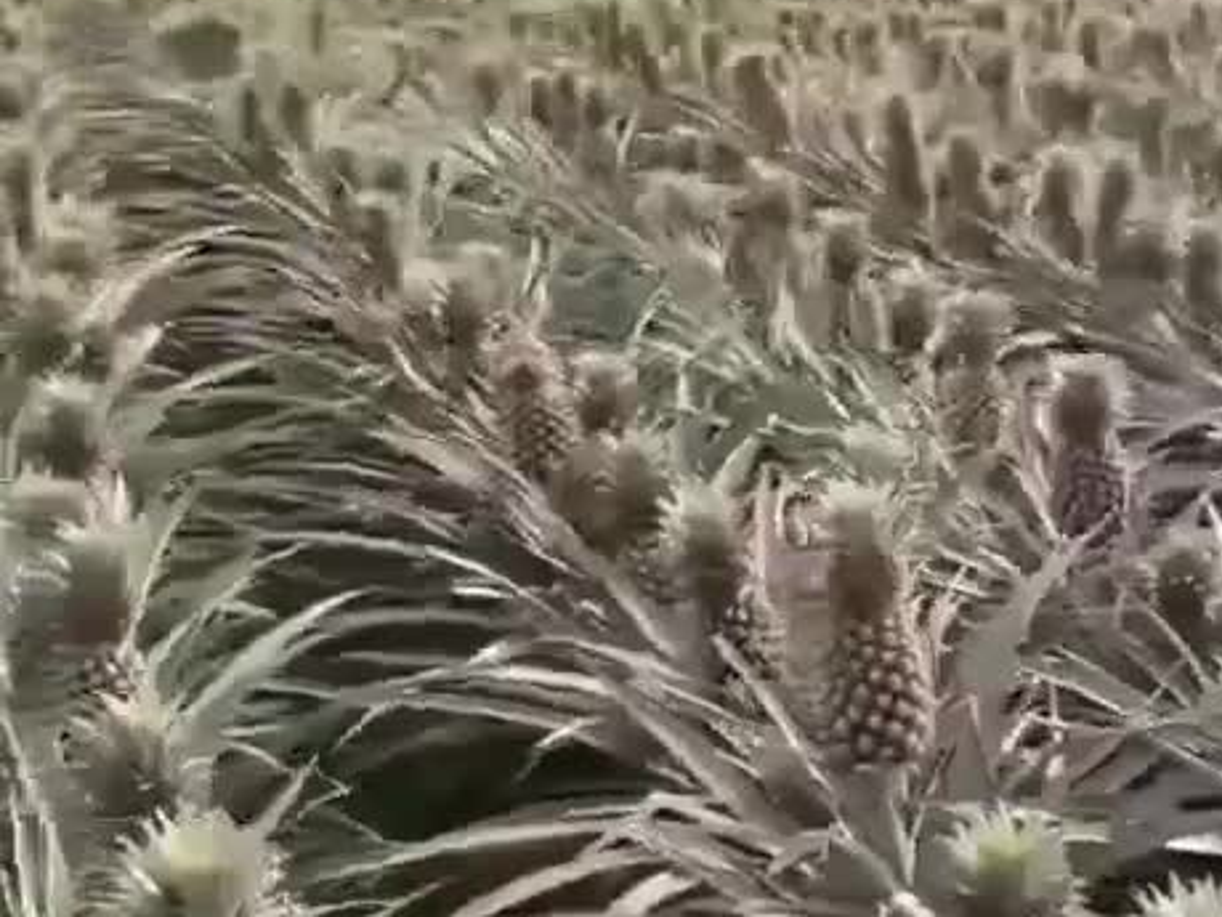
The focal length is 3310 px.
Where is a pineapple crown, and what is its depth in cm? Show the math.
Position in the image: (139, 756)
Edges: (70, 732), (208, 780)
Size in pixels = sqrt((208 - 70)^2 + (780 - 732)^2) = 146 px
Actual size: about 14.3 cm
Depth = focal length * actual size / size in pixels = 3310 * 14.3 / 146 = 324.2 cm
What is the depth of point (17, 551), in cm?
400.9
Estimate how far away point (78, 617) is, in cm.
357.0
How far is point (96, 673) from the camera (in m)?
3.572
